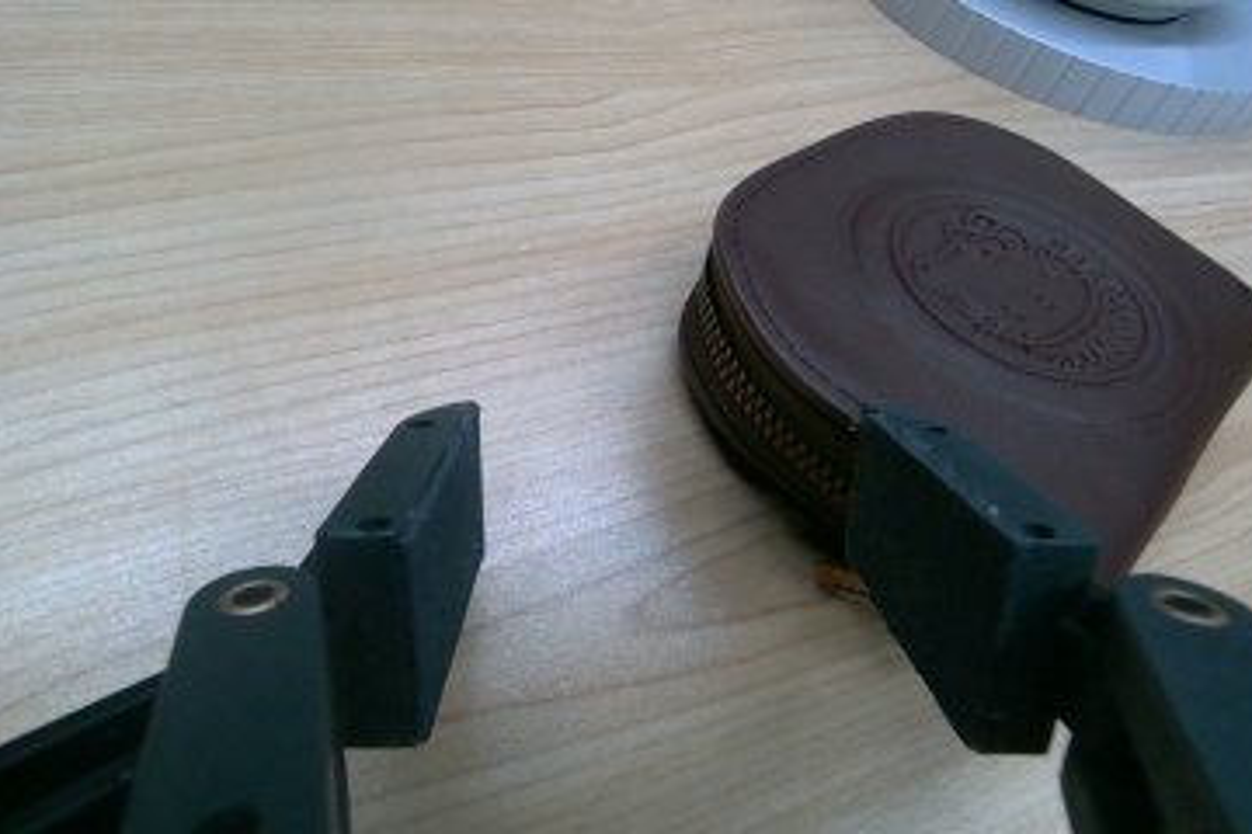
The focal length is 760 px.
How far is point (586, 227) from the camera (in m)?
0.166
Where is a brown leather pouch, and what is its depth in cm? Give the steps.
Location: (940, 283)
Endpoints: (721, 206), (1170, 505)
Apparent size = sqrt((1170 - 721)**2 + (505 - 206)**2) = 539 px
True size ~ 8.5 cm
Distance = focal length * true size / apparent size = 760 * 8.5 / 539 = 12.0 cm
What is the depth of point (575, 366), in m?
0.145
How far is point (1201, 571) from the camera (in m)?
0.143
